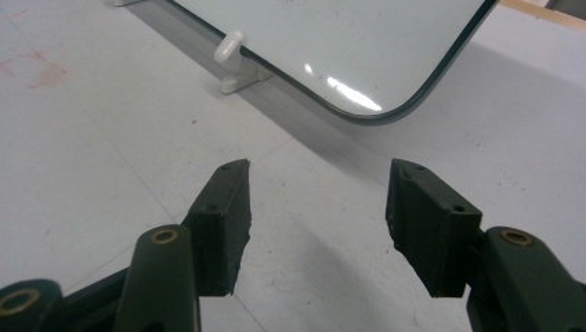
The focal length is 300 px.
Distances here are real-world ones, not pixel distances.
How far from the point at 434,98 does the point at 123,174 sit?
0.671 feet

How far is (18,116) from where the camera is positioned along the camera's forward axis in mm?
182

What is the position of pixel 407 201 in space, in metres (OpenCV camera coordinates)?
(0.033, 0.010, 0.085)

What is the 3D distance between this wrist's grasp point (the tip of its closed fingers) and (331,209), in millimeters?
44

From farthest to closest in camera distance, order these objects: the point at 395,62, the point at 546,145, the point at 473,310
the point at 546,145, the point at 395,62, the point at 473,310

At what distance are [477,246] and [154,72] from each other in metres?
0.222

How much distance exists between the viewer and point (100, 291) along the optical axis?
60 millimetres

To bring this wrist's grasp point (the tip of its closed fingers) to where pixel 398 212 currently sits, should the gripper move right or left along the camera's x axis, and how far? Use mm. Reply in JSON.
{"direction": "right", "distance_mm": 23}

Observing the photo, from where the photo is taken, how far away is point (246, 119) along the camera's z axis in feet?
0.623

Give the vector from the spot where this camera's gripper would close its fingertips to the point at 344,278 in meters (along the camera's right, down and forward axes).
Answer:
(0.014, 0.042, 0.018)

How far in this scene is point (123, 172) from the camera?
16.0 cm

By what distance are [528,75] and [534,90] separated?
21 mm

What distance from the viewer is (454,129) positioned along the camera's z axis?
0.634 feet

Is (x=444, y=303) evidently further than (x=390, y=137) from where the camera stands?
No

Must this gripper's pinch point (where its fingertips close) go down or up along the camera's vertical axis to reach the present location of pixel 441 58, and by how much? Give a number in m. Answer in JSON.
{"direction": "up", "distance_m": 0.055}

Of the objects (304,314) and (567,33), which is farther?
(567,33)

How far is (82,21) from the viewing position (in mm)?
256

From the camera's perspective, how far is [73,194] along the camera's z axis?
0.150 meters

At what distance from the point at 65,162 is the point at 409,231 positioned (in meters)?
0.175

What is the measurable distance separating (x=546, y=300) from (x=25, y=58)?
30.8cm

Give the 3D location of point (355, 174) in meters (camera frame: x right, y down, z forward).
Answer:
(0.035, 0.005, 0.166)

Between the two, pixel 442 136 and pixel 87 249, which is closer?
pixel 87 249

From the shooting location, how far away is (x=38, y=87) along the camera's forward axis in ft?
0.653

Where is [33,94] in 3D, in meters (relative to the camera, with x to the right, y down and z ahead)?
(-0.169, -0.046, 0.194)

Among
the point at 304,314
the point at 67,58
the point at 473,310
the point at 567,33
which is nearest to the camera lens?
the point at 473,310

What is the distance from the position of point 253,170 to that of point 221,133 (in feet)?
0.114

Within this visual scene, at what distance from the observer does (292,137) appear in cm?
18.2
